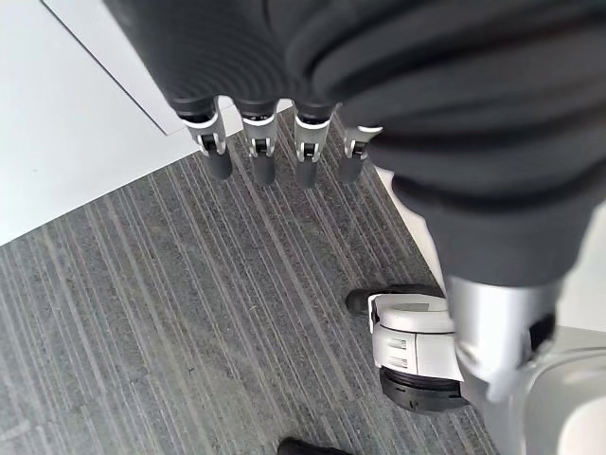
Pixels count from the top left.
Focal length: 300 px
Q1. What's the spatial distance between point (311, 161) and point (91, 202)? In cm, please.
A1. around 71.7cm

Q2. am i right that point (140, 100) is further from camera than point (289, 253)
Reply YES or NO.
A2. NO

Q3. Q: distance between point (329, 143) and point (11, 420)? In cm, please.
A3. around 91.9cm

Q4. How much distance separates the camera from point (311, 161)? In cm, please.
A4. around 17.5cm

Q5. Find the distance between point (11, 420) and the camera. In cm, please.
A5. around 61.9cm

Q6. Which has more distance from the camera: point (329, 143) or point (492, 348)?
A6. point (329, 143)

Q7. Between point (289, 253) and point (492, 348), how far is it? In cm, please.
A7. around 54.1cm

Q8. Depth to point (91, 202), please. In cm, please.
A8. around 68.2cm

